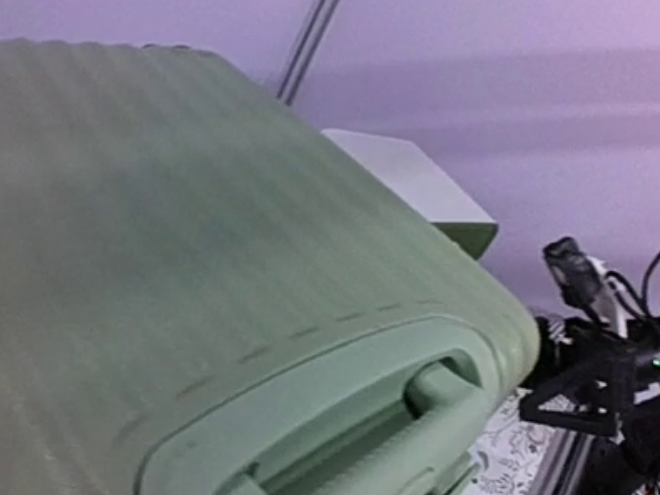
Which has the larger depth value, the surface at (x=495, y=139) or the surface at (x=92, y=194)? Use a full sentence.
Given the surface at (x=495, y=139) and the surface at (x=92, y=194), the farther one from the lens is the surface at (x=495, y=139).
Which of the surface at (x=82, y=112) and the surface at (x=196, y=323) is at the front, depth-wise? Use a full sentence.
Checking the surface at (x=82, y=112) against the surface at (x=196, y=323), the one with less depth is the surface at (x=196, y=323).
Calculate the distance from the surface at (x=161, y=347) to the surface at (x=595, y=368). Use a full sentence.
Between the surface at (x=161, y=347) and the surface at (x=595, y=368), the distance is 30.9 centimetres.
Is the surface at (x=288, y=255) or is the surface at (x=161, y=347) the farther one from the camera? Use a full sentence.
Between the surface at (x=288, y=255) and the surface at (x=161, y=347), the one lying at greater depth is the surface at (x=288, y=255).
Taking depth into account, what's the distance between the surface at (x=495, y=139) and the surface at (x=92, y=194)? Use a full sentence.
The surface at (x=92, y=194) lies at a distance from the surface at (x=495, y=139) of about 69.6 centimetres.
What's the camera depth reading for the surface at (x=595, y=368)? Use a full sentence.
The surface at (x=595, y=368) has a depth from the camera of 37.2 centimetres.
